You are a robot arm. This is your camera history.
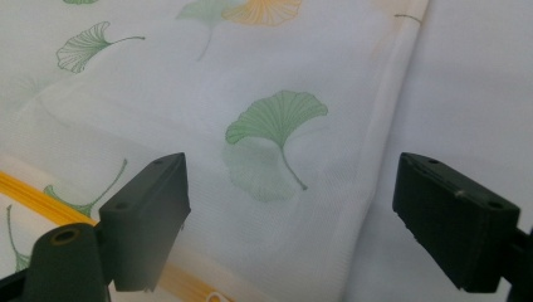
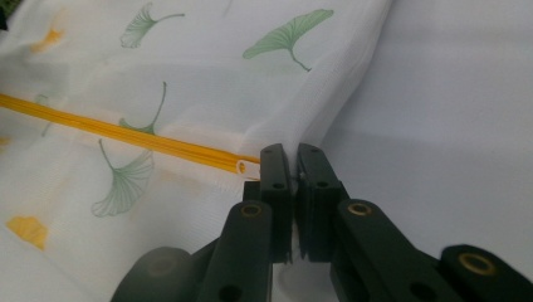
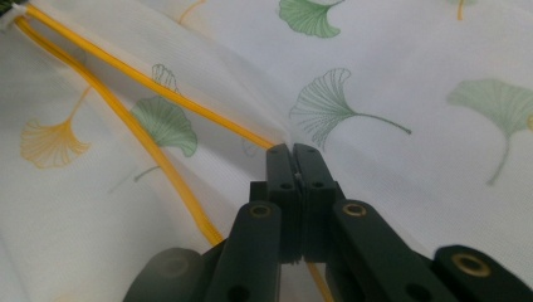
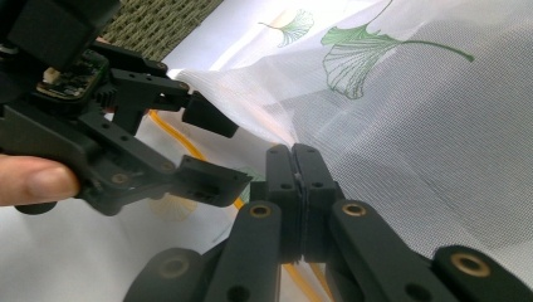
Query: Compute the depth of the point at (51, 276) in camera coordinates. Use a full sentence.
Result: The z-distance from the camera to the point at (51, 276) is 23.1 cm.
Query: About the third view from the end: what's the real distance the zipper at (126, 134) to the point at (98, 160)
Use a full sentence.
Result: The estimated distance from the point at (98, 160) to the zipper at (126, 134) is 2.8 cm.
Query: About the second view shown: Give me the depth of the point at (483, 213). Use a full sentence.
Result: The point at (483, 213) is at a depth of 11.2 cm.
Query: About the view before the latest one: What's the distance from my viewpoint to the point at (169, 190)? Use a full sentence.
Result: From where the picture was taken, the point at (169, 190) is about 14.4 cm away.
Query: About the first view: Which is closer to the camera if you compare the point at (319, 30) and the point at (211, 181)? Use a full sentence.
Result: Looking at the point at (319, 30) and the point at (211, 181), the camera sits closer to the point at (211, 181).
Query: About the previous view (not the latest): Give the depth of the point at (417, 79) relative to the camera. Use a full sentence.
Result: Along the camera's viewing axis, the point at (417, 79) is 15.4 cm out.
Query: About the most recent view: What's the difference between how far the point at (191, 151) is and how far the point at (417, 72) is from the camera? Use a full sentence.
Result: Behind the point at (417, 72), at a greater camera distance, sits the point at (191, 151), by 3.4 cm.
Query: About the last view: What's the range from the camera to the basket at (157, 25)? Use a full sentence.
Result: From the lens, the basket at (157, 25) is about 30.4 cm away.
